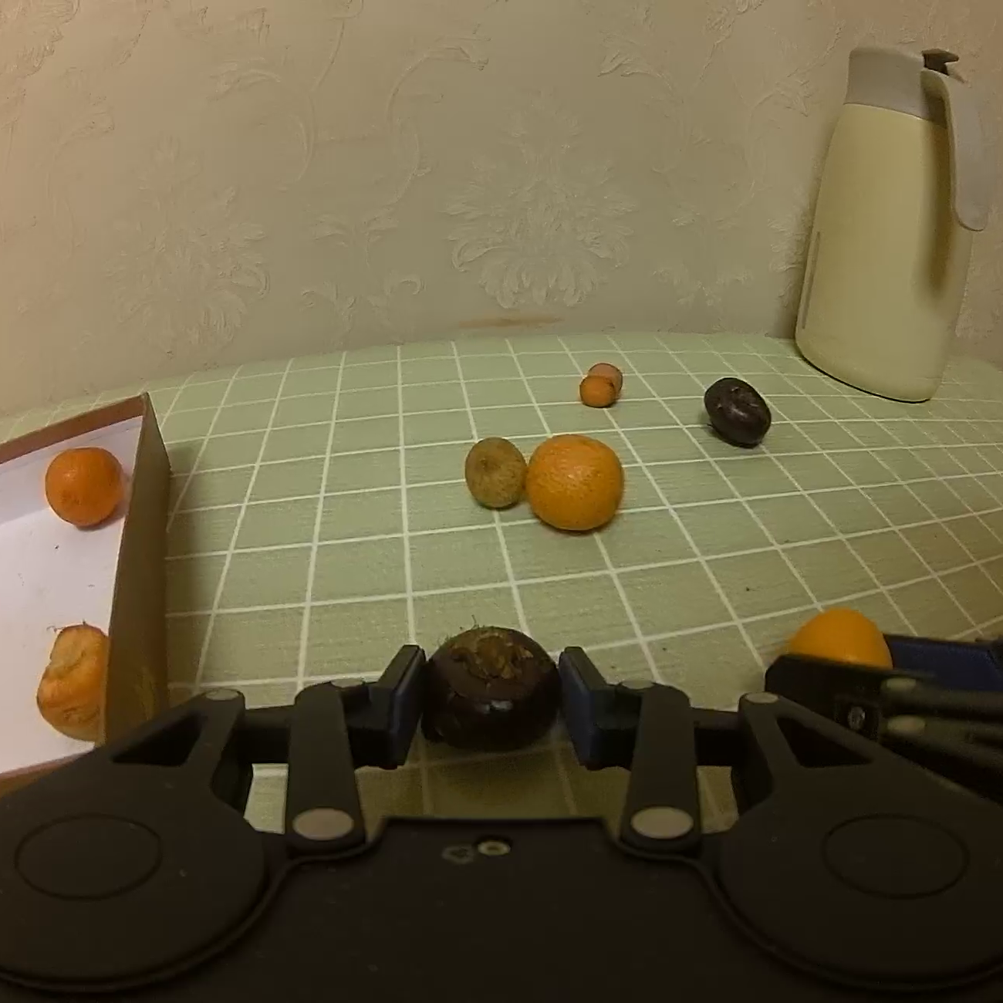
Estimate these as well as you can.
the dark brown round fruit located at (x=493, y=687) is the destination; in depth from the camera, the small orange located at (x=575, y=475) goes closer
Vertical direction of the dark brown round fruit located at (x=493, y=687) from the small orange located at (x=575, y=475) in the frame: down
